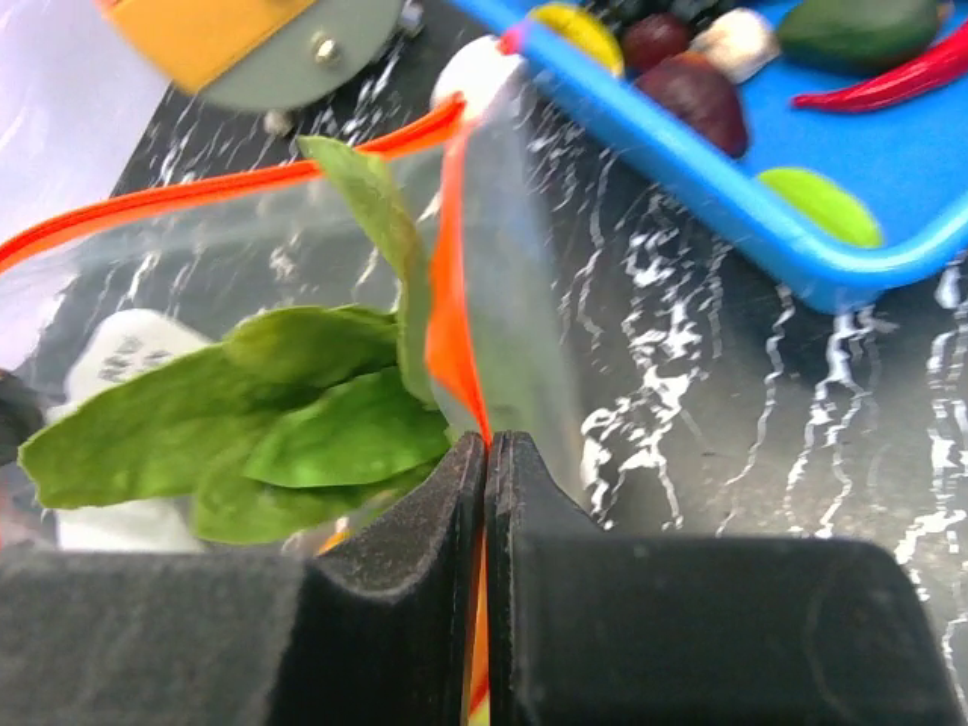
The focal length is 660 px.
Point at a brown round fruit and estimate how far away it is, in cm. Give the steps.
Pixel: (687, 86)
Opposite edges: (658, 63), (747, 131)
Size in pixels = √((747 - 658)² + (131 - 63)²) = 112 px
Actual size ≈ 7.1 cm
Depth = focal length × actual size / size in pixels = 660 × 7.1 / 112 = 41.8 cm
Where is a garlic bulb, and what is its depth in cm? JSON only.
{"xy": [735, 44], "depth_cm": 44.6}
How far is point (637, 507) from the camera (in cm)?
40.5
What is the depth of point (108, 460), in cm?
14.5
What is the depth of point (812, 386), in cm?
39.5
